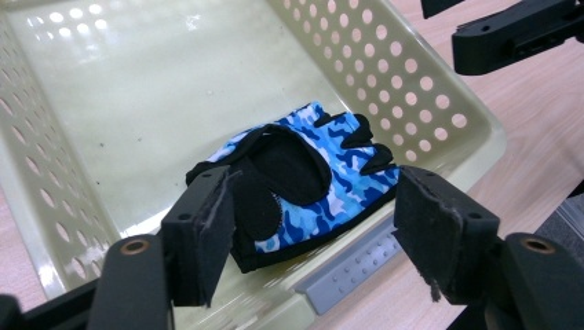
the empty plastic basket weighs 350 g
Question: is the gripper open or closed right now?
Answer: it's open

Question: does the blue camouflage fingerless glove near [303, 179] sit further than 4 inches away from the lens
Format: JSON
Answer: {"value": true}

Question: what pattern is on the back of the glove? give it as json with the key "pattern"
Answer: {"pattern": "camouflage"}

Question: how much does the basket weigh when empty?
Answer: 350 g

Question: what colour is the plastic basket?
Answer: pale beige

